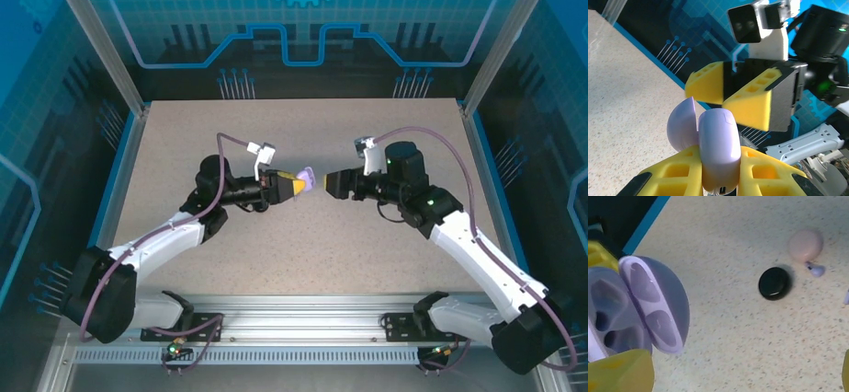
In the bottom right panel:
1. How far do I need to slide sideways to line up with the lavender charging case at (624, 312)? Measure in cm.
left: 5.1 cm
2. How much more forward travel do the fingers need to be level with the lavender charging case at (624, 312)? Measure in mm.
~28 mm
